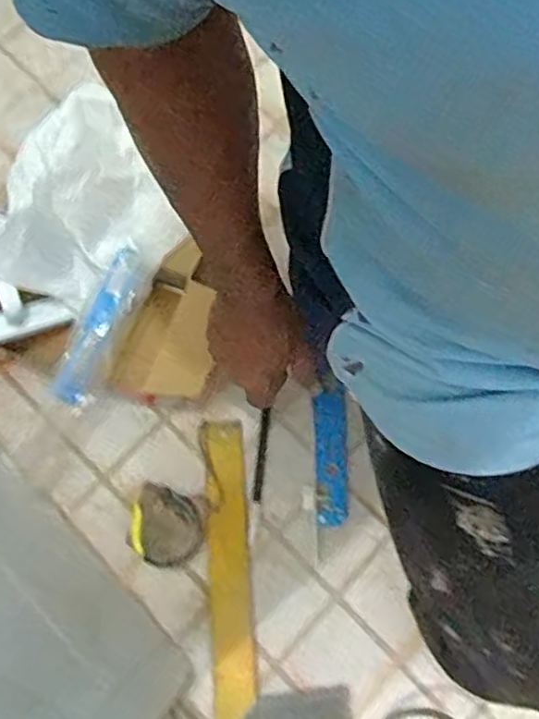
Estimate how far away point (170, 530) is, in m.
0.635
